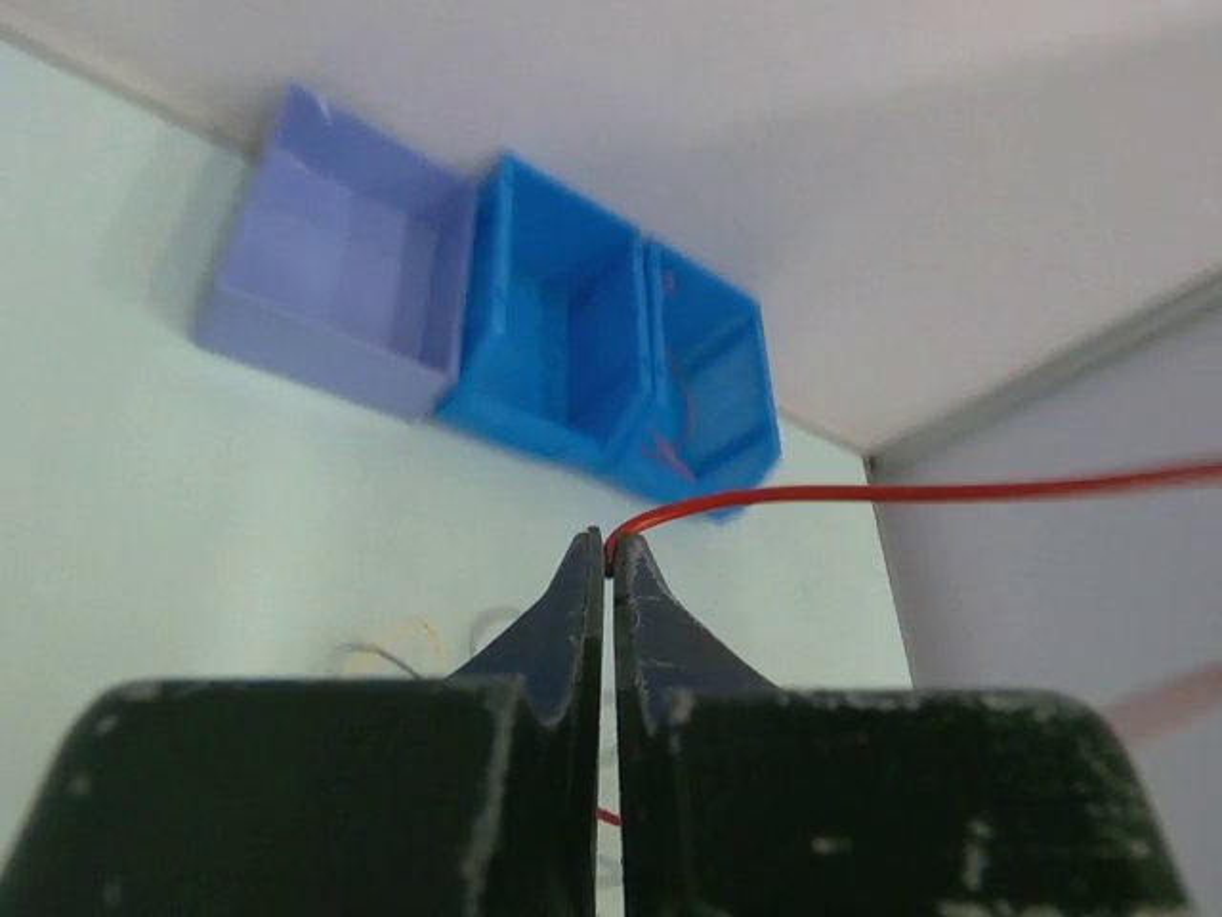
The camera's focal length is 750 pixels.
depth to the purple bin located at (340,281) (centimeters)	60.8
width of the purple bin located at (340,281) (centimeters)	18.5
